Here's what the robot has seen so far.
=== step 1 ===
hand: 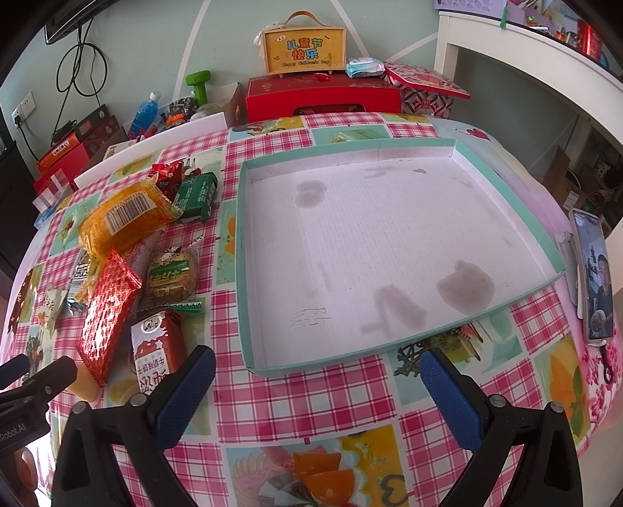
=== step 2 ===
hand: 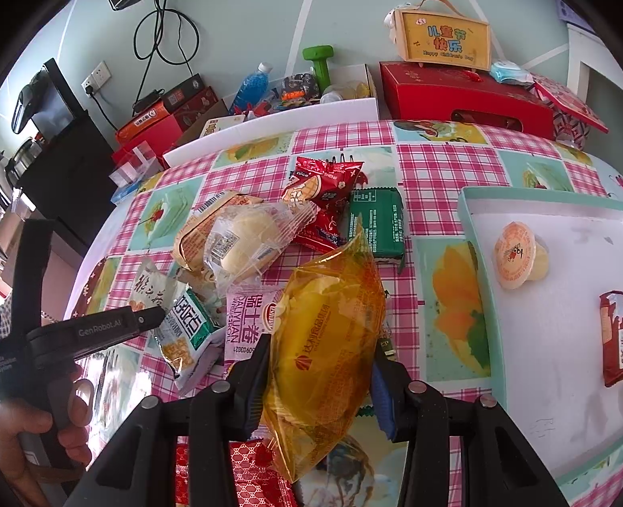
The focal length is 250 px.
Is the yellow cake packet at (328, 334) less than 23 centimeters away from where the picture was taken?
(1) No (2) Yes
(2)
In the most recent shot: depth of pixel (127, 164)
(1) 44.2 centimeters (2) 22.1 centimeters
(1)
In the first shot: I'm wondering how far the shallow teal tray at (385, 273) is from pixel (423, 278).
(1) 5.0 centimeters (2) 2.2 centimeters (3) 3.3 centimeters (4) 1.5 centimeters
(3)
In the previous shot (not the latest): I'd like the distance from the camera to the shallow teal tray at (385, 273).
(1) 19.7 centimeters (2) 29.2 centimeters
(1)
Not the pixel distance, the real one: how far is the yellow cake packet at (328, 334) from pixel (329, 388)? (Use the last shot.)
2.2 centimeters
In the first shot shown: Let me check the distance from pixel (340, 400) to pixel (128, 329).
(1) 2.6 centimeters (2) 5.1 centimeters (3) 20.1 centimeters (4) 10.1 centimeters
(3)
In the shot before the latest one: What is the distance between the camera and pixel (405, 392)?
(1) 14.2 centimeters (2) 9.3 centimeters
(1)
